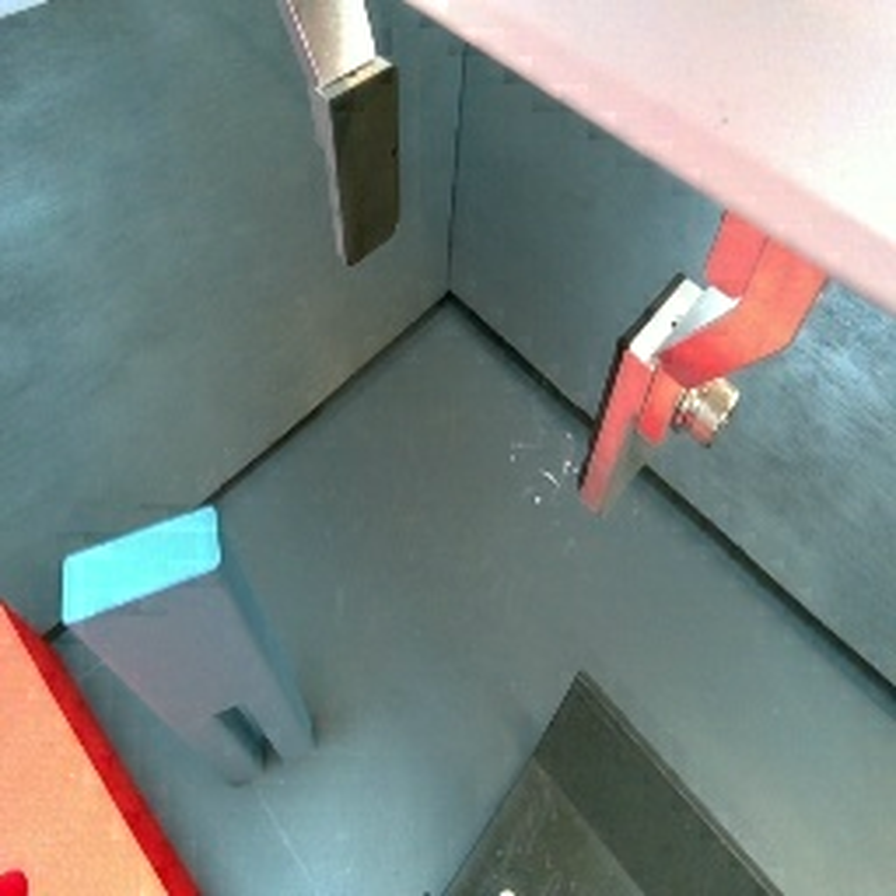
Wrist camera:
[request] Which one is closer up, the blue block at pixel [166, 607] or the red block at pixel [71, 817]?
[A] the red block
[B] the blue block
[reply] B
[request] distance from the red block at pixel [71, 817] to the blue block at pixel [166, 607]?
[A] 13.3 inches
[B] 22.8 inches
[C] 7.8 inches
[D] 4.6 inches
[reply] D
